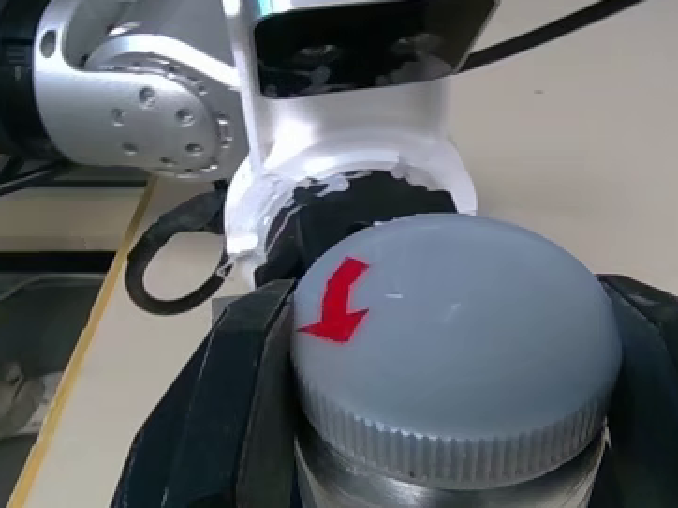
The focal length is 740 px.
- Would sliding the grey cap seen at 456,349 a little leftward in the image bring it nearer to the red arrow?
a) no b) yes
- b
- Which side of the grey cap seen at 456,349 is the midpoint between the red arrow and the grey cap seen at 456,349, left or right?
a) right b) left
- b
